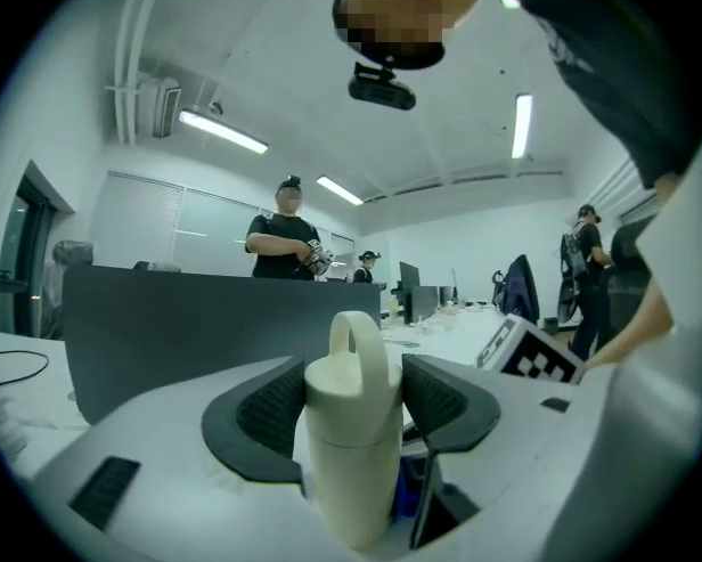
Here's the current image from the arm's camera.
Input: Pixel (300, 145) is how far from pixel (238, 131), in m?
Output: 1.378
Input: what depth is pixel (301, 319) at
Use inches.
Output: 14.8
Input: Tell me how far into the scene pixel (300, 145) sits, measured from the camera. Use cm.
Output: 246.2
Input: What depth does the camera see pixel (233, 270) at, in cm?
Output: 209.7
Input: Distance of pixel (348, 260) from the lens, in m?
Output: 4.169
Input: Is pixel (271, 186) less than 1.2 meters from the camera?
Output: No.
